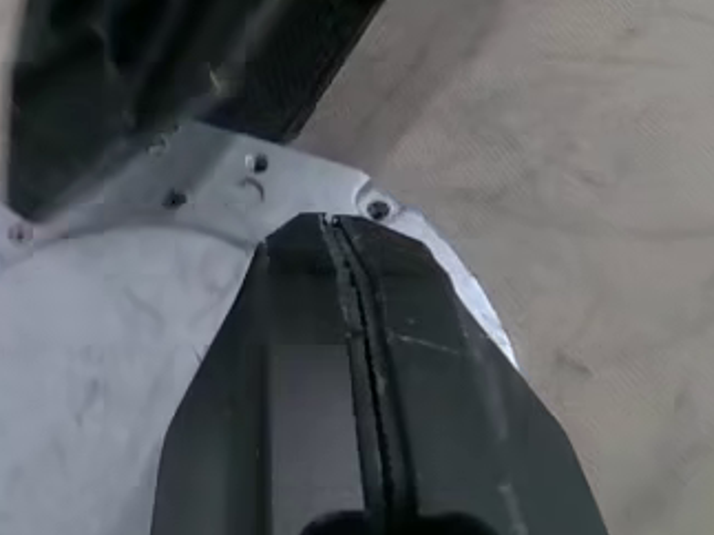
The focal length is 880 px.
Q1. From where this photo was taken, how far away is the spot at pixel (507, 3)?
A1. 6.1in

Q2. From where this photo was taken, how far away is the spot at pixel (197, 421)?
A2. 2.8in

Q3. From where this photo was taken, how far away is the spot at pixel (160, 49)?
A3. 3.2in

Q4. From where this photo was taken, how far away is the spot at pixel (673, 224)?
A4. 5.4in

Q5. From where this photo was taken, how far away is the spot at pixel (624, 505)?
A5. 4.8in

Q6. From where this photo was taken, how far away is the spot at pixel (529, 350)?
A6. 5.1in

